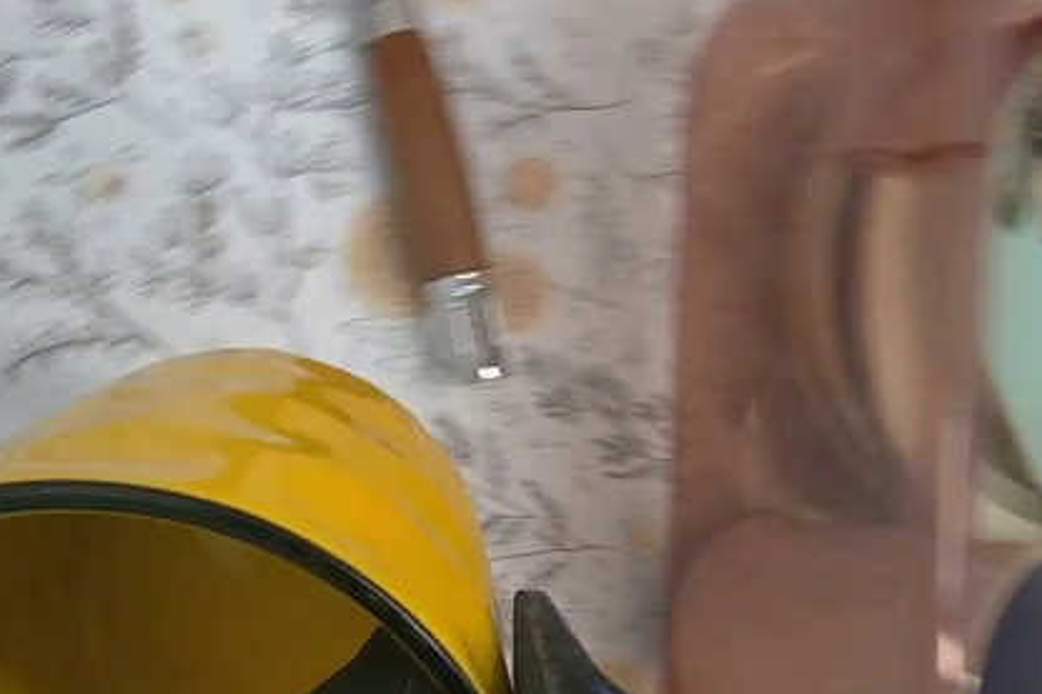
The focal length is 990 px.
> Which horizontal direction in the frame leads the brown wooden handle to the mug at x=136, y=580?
left
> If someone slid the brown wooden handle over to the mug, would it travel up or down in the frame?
down
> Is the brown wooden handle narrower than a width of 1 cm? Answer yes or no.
no
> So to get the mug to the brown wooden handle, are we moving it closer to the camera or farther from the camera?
farther
